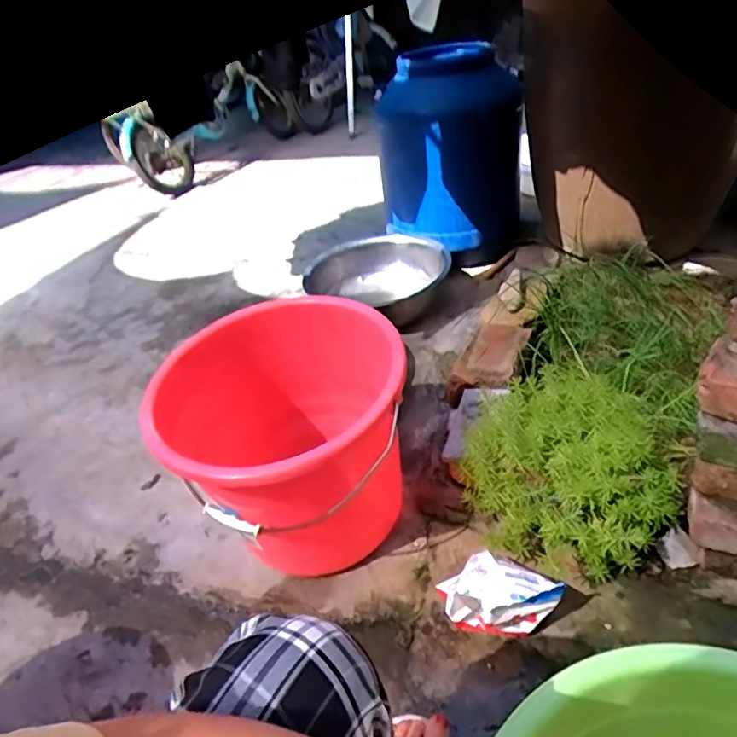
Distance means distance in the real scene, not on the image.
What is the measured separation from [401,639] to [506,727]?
0.926ft

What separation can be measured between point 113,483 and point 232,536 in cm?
35.7

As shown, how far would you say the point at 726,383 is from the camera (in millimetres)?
625

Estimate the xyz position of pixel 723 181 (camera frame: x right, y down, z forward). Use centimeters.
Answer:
(77.0, -40.6, 117.1)

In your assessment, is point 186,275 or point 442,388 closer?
point 442,388

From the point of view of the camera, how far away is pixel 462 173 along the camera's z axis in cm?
137.2

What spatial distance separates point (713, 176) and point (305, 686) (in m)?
1.275

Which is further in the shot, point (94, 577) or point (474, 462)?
point (94, 577)

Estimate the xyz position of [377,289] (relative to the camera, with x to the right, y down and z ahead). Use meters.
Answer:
(0.024, -0.212, 1.450)

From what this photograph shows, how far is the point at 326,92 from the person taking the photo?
2.143 m

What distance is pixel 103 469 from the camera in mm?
1175

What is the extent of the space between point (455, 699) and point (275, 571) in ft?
1.093

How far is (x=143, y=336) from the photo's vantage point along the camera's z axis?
156.3 cm

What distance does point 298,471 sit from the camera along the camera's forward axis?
62.6cm

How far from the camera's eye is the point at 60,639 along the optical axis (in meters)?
0.886

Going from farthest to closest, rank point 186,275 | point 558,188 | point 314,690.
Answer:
1. point 186,275
2. point 558,188
3. point 314,690

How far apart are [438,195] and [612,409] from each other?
2.625ft

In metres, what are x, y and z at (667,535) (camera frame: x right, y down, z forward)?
(0.418, 0.233, 0.756)

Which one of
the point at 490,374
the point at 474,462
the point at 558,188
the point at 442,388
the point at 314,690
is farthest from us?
the point at 558,188

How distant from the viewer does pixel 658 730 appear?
0.552 meters

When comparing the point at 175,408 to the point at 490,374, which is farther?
the point at 490,374

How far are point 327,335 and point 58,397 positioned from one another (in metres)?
0.969

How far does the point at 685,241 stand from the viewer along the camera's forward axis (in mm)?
1236
